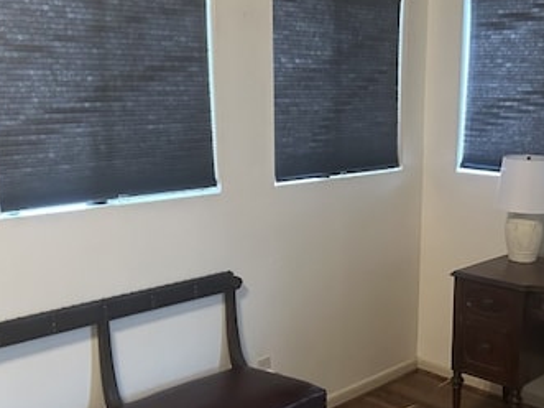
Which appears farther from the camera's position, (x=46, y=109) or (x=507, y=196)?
(x=507, y=196)

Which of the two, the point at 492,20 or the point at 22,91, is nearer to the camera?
the point at 22,91

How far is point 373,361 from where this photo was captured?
12.5ft

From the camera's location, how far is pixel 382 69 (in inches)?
144

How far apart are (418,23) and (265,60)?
3.38 ft

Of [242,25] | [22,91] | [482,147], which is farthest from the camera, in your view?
[482,147]

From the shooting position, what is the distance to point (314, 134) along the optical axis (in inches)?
133

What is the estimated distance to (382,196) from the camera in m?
3.69

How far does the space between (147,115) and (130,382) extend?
3.21 ft

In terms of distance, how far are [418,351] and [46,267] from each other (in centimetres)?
222

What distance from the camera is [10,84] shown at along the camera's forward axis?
8.04 ft

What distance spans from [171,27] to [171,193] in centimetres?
60

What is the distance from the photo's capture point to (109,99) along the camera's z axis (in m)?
2.70

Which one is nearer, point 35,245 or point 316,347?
point 35,245

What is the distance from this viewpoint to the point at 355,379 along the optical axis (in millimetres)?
3713

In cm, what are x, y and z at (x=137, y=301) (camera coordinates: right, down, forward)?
(-48, 36, 277)

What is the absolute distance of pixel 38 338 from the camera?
2.54 m

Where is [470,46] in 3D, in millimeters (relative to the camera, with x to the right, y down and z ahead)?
(968, -762, 3645)

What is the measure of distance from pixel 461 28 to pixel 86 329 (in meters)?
2.24

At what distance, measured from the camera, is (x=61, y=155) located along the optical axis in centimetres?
259

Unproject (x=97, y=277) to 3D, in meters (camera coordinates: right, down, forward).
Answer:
(-0.60, 0.26, 2.70)

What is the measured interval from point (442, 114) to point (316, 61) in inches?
31.7

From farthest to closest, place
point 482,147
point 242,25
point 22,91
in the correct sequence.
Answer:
point 482,147 → point 242,25 → point 22,91
